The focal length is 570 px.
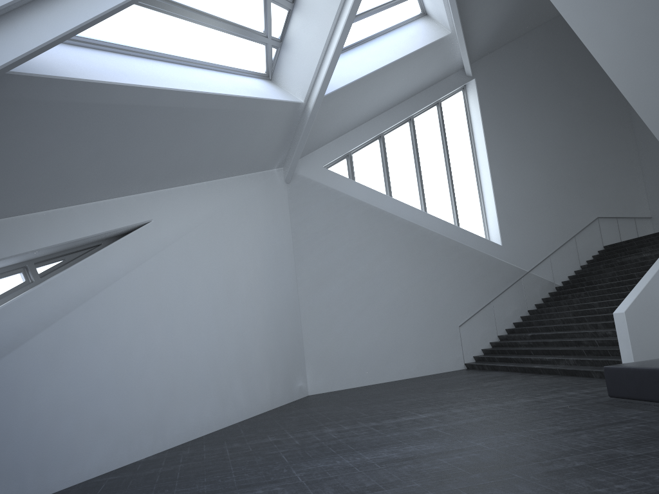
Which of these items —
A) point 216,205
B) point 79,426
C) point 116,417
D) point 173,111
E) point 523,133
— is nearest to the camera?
point 79,426

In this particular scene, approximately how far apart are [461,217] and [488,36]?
20.1ft

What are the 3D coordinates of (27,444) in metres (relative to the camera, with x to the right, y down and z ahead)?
(-3.39, 2.22, 6.41)

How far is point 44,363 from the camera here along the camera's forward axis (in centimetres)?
680

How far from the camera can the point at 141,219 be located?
9.27 m

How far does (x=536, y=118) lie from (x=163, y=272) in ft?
53.1

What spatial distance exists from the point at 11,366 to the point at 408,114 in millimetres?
14082

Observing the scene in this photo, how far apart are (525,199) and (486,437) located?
14.2 metres

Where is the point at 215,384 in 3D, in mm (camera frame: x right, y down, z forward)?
(-2064, 2497, 10373)

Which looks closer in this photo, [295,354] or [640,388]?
[640,388]

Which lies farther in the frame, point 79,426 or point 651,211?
point 651,211

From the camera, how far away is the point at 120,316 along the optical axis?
8216 millimetres

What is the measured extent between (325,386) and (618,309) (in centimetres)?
722

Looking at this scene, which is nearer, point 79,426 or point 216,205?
point 79,426

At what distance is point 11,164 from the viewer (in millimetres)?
6550

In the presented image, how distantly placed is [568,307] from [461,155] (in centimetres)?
617

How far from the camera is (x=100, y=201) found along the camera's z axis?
28.2 ft

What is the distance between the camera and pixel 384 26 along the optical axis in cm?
1607

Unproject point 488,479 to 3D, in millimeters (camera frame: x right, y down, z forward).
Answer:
(1446, 2111, 5179)

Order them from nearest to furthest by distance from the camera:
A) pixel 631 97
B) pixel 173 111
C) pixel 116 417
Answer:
pixel 116 417
pixel 173 111
pixel 631 97

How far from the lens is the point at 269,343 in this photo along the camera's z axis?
41.9 feet

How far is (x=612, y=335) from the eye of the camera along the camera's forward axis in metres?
13.0

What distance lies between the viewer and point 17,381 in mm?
6415
